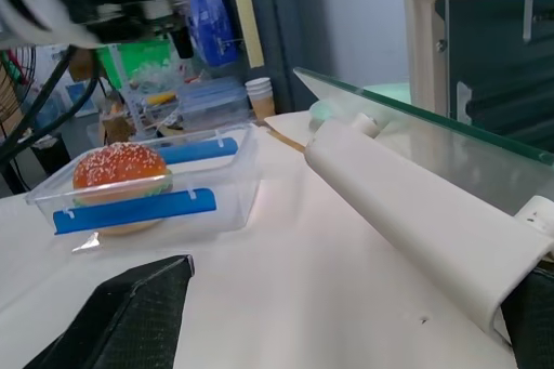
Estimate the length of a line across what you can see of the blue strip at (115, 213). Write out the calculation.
Real size ≈ 14.5 cm
Edge pixels: (54, 223), (214, 198)
Size in pixels = √((214 - 54)² + (223 - 198)²) = 162 px
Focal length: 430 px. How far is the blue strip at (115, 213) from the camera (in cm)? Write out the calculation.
Depth = focal length × real size / size in pixels = 430 × 14.5 / 162 = 38.5 cm
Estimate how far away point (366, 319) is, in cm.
26.7
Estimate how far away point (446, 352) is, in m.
0.234
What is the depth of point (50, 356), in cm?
6.1
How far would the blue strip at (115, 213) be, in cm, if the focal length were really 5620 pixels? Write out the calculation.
Depth = focal length × real size / size in pixels = 5620 × 14.5 / 162 = 503.0 cm
